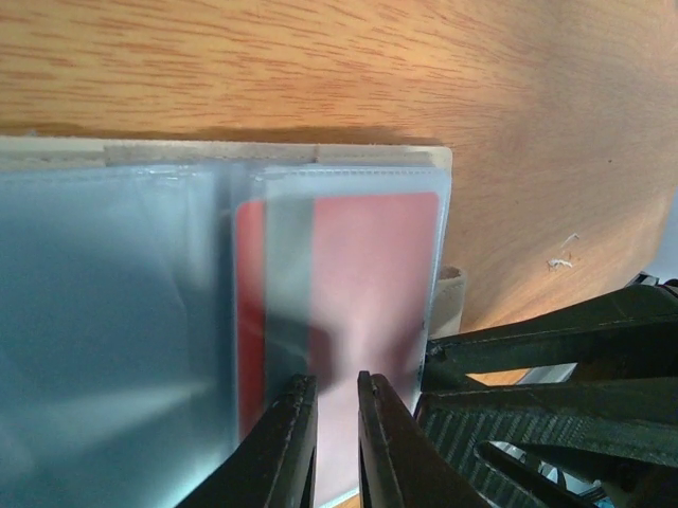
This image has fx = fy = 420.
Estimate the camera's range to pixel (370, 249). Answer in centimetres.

10.9 cm from the camera.

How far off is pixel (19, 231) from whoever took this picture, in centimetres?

Somewhere near 6.5 cm.

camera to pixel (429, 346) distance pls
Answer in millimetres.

Estimated at 123 mm.

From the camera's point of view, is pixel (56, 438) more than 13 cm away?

nope

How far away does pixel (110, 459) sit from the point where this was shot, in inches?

The depth is 3.3 in.

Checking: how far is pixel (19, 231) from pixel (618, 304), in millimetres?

Best guess: 145 mm.

